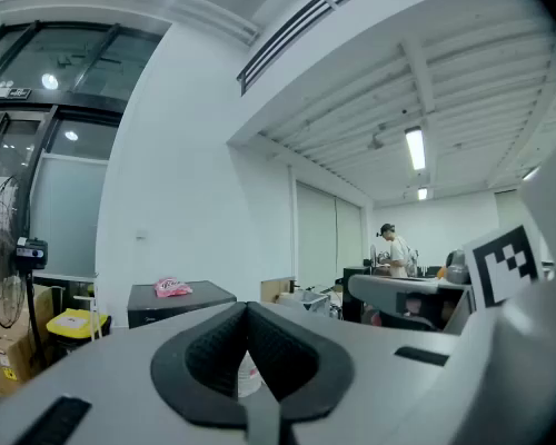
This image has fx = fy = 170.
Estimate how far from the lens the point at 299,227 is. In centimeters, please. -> 286.3 cm
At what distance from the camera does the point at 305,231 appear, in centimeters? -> 295.9 cm
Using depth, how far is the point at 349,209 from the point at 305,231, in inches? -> 86.4 in
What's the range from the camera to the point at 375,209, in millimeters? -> 5478 mm
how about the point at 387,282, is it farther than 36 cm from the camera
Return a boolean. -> false
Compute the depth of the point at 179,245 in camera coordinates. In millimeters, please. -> 1375 mm
